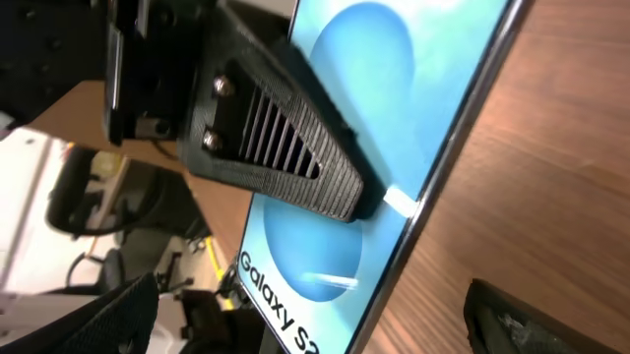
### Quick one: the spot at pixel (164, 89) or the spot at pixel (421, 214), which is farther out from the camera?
the spot at pixel (164, 89)

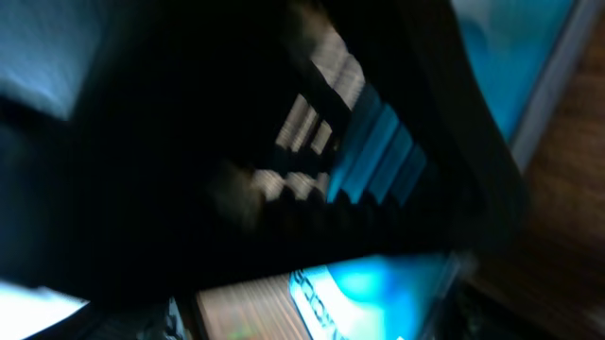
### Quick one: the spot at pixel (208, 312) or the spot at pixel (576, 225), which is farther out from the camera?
the spot at pixel (208, 312)

